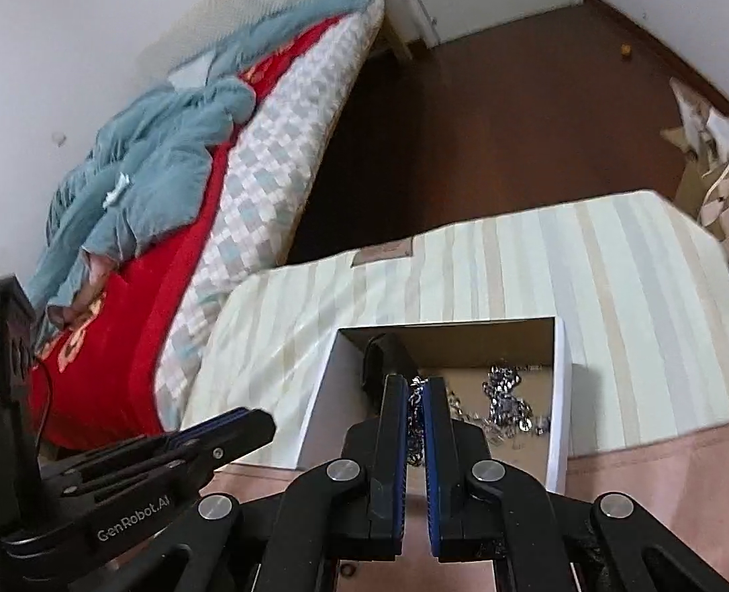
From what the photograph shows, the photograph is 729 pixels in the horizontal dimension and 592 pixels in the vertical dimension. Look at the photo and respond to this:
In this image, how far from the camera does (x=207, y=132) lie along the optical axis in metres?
0.816

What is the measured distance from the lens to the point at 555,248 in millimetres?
353

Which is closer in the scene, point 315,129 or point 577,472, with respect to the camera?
point 577,472

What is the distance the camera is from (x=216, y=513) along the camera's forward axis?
0.218ft

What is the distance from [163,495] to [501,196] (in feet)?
3.654

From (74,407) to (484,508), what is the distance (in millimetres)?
822

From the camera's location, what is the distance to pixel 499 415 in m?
0.294

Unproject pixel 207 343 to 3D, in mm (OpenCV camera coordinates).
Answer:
(-218, 66, 544)

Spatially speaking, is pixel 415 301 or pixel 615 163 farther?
pixel 615 163

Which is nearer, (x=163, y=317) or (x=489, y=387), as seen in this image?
(x=489, y=387)

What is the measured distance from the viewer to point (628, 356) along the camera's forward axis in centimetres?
26.5

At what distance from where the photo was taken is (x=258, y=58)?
1617 millimetres

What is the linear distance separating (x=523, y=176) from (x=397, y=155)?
20.67 inches

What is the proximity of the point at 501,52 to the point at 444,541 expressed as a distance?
6.656ft

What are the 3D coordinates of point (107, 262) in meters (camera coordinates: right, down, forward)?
(-0.577, -0.069, 0.795)

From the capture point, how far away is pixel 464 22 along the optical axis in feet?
6.085

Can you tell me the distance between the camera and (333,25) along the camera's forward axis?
4.345ft
